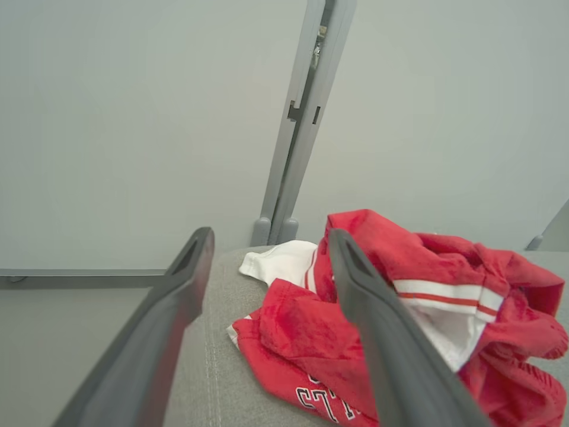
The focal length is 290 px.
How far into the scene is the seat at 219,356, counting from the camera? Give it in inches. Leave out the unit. 10.3
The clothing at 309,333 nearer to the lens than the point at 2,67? Yes.
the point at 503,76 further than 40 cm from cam Yes.
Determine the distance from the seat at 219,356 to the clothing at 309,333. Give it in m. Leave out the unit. 0.093
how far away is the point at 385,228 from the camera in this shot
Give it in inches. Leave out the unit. 9.9
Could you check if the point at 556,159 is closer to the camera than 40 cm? No.
